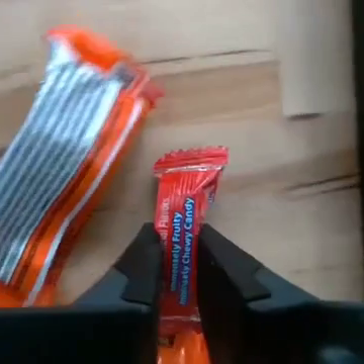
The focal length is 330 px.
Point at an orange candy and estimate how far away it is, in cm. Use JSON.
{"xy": [44, 172], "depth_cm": 9.6}
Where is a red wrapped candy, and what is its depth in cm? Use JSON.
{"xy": [180, 228], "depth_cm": 9.5}
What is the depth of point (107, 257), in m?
0.121
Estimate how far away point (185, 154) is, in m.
0.105
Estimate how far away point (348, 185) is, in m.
0.126
